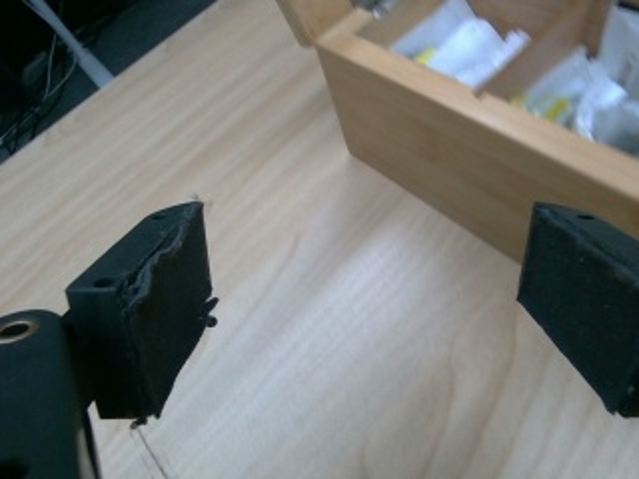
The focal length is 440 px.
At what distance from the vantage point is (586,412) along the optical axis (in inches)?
6.13

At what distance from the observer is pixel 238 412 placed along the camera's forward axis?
193mm

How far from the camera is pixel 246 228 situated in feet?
0.80

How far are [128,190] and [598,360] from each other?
0.28 metres

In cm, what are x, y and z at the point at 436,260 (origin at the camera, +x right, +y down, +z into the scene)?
(5.5, 1.0, 20.3)

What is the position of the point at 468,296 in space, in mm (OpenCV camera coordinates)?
(66, 25, 190)

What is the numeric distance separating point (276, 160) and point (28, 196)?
0.19 m

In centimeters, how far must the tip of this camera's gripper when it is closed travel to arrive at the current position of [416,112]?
8.3

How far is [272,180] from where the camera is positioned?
258 millimetres

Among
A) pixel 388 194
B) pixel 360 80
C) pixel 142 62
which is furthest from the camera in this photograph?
pixel 142 62

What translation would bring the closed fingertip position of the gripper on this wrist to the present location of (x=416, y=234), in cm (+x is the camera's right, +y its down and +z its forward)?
(3.4, -0.5, 10.2)

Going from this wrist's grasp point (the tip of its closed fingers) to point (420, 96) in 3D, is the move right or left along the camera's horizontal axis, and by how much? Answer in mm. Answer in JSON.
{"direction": "right", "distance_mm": 24}

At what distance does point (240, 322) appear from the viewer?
21.5 centimetres

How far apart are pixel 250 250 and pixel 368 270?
0.07m

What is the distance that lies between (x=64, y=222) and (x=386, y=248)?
0.21m

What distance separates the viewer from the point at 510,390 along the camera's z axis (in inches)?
6.56

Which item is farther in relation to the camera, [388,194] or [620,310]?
[388,194]

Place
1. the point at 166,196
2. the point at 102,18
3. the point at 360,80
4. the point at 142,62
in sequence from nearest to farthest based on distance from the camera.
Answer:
the point at 360,80 → the point at 166,196 → the point at 142,62 → the point at 102,18

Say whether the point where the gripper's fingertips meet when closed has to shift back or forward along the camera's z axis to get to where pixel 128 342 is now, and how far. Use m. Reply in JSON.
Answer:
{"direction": "back", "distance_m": 0.051}

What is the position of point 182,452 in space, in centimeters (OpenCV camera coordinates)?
(-6.0, 9.3, 19.0)

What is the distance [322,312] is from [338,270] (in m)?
0.02

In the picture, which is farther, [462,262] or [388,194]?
[388,194]

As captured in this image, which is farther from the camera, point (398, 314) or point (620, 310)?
point (398, 314)

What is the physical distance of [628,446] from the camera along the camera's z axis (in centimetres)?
14.7

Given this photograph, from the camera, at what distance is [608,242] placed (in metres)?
0.07

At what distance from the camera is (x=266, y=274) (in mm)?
225

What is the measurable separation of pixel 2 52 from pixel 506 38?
208.3 cm
